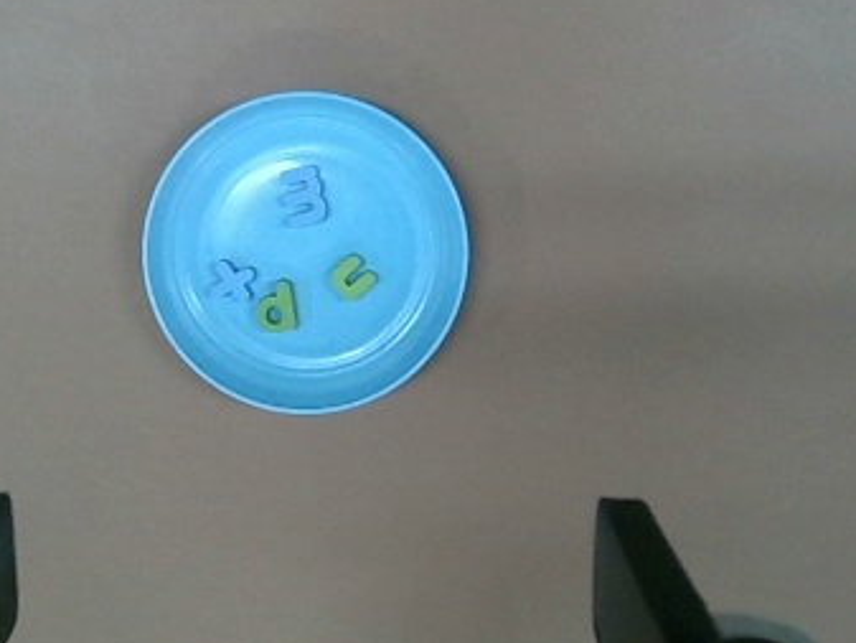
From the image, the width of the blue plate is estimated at 20 centimeters.
